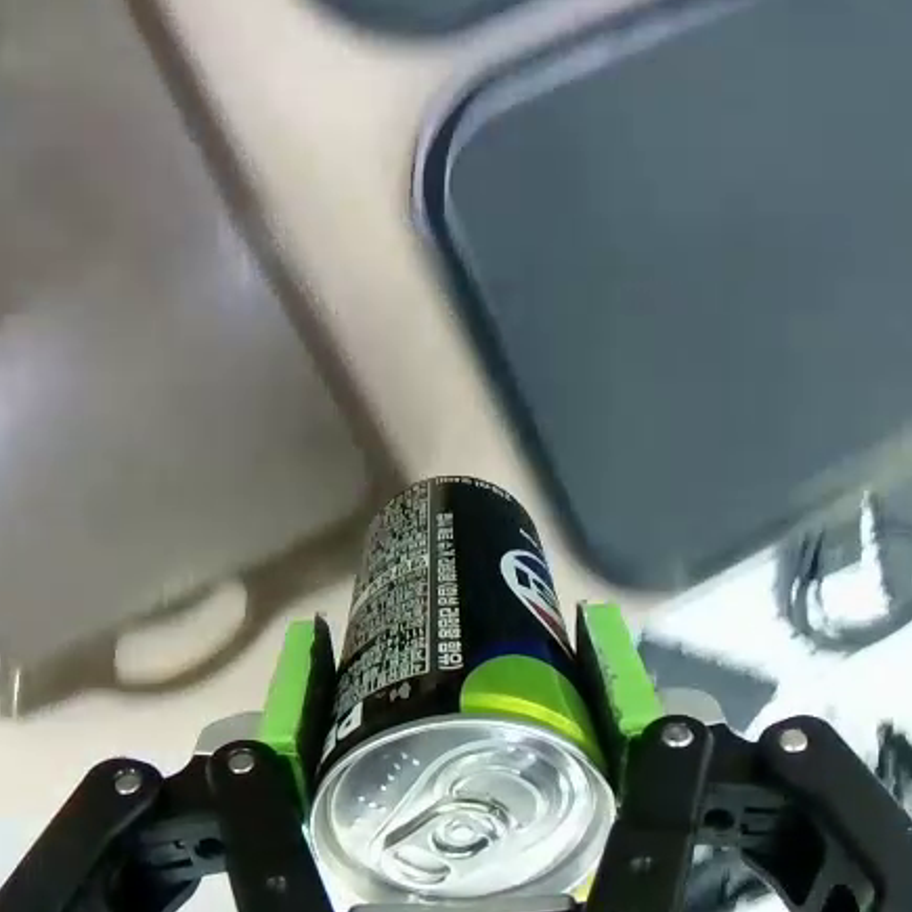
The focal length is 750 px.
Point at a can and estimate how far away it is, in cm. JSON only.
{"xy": [464, 787], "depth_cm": 10.3}
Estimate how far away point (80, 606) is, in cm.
36.4
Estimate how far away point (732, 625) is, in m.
0.597
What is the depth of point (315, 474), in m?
0.347
